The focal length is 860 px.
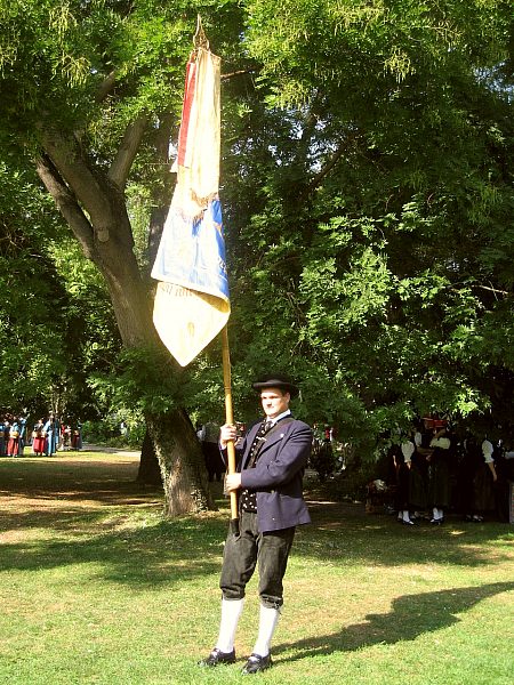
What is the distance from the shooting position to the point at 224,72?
47.8 feet

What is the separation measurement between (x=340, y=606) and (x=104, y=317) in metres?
13.1

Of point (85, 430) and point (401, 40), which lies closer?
point (401, 40)

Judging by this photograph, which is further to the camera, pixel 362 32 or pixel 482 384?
pixel 482 384

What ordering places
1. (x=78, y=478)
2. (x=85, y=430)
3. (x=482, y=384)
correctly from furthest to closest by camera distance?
1. (x=85, y=430)
2. (x=78, y=478)
3. (x=482, y=384)

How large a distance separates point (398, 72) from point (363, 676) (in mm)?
7704

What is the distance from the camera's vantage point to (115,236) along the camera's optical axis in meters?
14.9

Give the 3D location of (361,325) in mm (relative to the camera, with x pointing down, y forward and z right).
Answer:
(-257, 13375, 1620)

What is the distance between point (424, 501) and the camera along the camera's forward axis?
52.5 feet

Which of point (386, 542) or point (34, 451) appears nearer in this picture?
point (386, 542)

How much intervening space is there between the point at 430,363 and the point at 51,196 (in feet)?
25.4

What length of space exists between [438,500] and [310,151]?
688 cm

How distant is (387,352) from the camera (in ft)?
44.3

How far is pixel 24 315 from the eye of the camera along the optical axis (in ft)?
58.0

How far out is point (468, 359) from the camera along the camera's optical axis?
44.4 ft

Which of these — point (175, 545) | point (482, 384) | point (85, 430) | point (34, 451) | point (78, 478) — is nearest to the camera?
point (175, 545)

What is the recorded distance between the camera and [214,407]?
45.0 feet

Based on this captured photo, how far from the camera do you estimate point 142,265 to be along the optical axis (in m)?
22.5

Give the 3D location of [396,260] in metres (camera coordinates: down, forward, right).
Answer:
(-1.36, 14.32, 2.32)

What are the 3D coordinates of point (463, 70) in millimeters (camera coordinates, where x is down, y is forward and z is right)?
(-3763, 11922, 2848)

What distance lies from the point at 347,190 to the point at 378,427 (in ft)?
12.9

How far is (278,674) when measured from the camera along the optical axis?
6.19 meters

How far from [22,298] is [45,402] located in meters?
8.95
